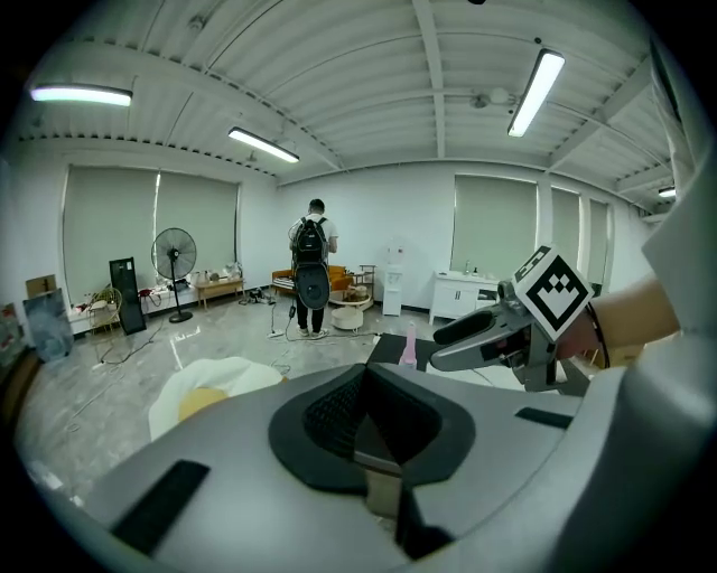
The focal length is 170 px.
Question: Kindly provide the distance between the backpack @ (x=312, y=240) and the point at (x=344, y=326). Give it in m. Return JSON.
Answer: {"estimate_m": 1.26}

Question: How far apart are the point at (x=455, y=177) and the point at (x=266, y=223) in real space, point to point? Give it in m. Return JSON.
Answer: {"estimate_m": 4.16}

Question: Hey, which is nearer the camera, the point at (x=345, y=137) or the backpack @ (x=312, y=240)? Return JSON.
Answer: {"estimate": "backpack @ (x=312, y=240)"}

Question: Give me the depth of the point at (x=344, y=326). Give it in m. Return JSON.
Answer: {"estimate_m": 2.23}

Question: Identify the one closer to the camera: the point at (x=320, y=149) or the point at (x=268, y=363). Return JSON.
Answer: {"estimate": "point at (x=268, y=363)"}

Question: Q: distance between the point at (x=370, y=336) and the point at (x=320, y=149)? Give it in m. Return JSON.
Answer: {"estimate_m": 3.06}

